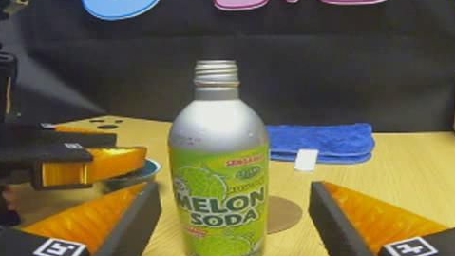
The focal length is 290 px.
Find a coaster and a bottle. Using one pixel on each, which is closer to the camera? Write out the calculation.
Coaster: pixel (282, 208), depth ≈ 28.3 cm
Bottle: pixel (218, 134), depth ≈ 16.9 cm
Compare the depths: 16.9 < 28.3
Closer: bottle
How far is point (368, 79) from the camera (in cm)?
54.3
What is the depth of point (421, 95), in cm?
51.9
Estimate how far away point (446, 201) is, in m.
0.240
